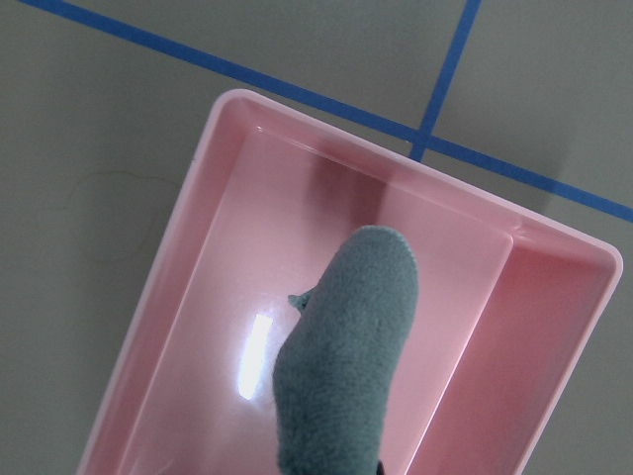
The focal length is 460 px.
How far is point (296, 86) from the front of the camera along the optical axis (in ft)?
1.08

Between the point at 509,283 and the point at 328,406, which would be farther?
the point at 509,283

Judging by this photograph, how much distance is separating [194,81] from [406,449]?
1.098 feet

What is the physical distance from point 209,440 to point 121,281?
146mm

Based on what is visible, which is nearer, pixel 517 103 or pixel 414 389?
pixel 517 103

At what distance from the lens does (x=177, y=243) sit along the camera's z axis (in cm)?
25.1

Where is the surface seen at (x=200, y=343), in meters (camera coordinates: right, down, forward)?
(-0.090, 0.083, 0.352)

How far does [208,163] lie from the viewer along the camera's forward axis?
247 millimetres

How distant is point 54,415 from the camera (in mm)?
356

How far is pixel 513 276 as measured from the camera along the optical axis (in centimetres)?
34.7

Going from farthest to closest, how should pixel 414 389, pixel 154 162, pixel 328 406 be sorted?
pixel 414 389 > pixel 154 162 > pixel 328 406

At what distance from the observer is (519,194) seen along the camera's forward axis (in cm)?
35.5

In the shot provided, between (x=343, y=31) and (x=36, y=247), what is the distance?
273 mm

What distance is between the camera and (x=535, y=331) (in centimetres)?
30.5

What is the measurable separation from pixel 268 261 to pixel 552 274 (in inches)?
7.85

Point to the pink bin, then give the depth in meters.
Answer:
(188, 327), 0.349 meters

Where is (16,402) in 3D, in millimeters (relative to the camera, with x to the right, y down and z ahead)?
(-234, 129, 353)

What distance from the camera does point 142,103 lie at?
32.4cm
